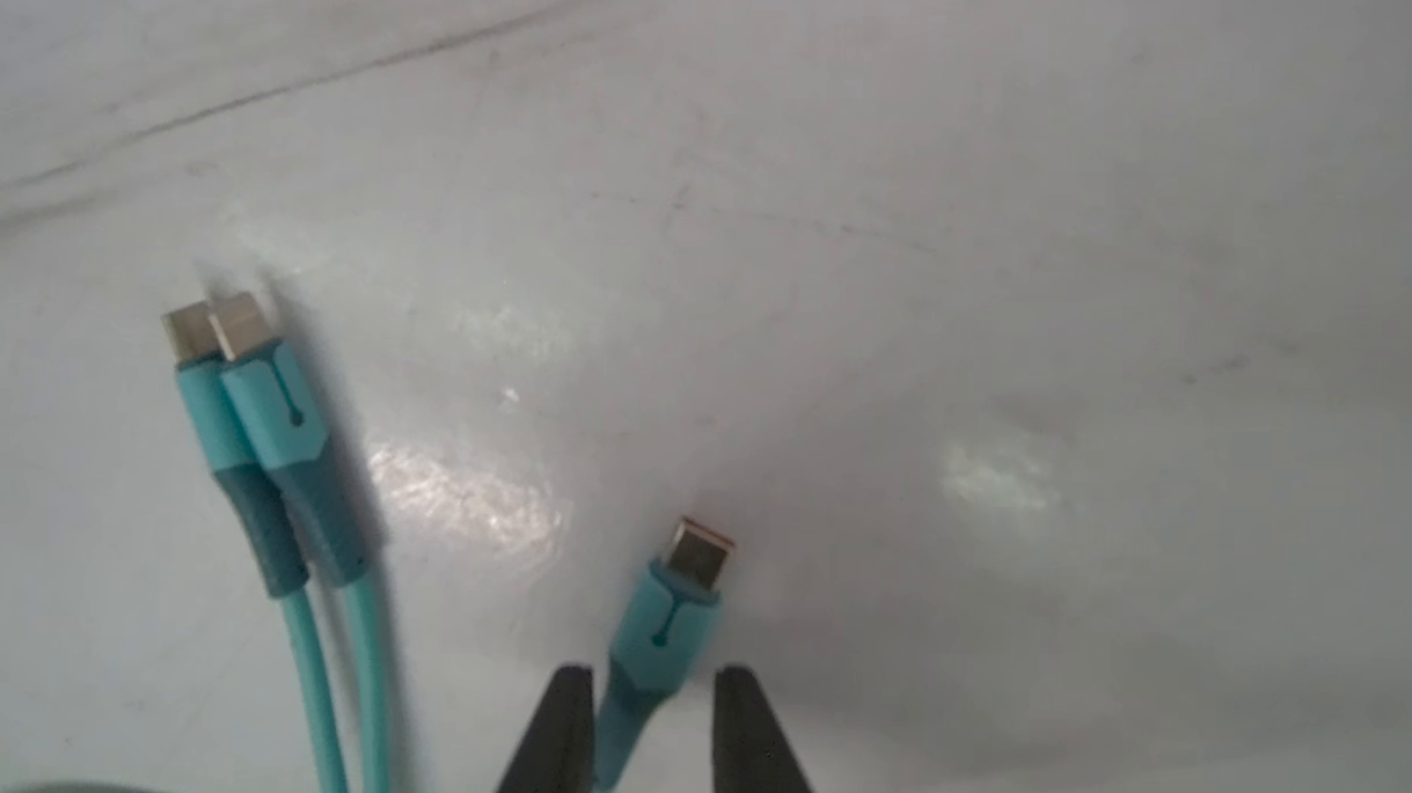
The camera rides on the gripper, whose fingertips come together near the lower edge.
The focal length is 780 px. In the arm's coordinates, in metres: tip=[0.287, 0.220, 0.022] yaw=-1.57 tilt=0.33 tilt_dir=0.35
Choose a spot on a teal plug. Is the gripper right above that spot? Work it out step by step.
Teal plug: at (671, 611)
Where the gripper would land: (665, 675)
Error right in the image ≈ 0.001 m
Error up in the image ≈ 0.009 m
Image right, in the arm's axes = (cos(yaw), sin(yaw)) = (cos(-1.57), sin(-1.57)) = (0.001, -1.000)
Image up, in the arm's axes = (-sin(yaw), cos(yaw)) = (1.000, 0.001)
Move = error right × image right + error up × image up = 0.001 × (0.001, -1.000) + 0.009 × (1.000, 0.001) = (0.009, -0.001) m
Target = tip + move = (0.287, 0.220) + (0.009, -0.001) = (0.296, 0.219) m
Length of the move = √(0.009² + (-0.001)²) = 0.009 m
Lined up (within 0.02 m)? 0.009 < 0.02, so yes
